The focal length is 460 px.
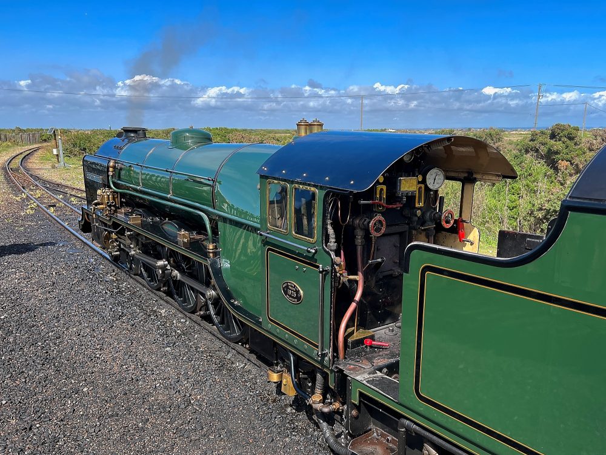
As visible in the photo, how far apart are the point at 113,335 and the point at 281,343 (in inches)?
119

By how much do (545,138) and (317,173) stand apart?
70.5 feet

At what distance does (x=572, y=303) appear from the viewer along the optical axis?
7.25ft

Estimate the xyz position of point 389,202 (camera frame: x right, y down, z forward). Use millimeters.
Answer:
(801, -228, 4297)

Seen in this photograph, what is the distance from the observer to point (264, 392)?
16.2 ft

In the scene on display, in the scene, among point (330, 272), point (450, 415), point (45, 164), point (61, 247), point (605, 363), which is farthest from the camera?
point (45, 164)

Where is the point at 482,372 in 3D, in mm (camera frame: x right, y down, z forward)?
(1034, 838, 2674)

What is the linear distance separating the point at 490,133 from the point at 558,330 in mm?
29984

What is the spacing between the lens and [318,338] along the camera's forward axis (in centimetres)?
391

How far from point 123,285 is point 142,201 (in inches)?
63.0

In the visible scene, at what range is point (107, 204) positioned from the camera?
9.18m

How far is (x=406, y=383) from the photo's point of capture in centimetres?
316

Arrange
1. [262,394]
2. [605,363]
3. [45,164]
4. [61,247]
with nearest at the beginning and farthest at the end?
[605,363], [262,394], [61,247], [45,164]

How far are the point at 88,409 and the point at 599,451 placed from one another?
4407mm

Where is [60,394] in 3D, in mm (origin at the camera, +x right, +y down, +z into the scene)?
(-2585, 1772, 4934)

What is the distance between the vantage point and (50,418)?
452 centimetres

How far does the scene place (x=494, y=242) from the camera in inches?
396

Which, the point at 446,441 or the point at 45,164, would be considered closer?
the point at 446,441

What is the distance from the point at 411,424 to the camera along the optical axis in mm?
3170

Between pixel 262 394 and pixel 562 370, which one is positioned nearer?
pixel 562 370

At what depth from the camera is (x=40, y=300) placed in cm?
743

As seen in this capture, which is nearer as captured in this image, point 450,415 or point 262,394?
point 450,415

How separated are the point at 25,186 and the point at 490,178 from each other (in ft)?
67.0
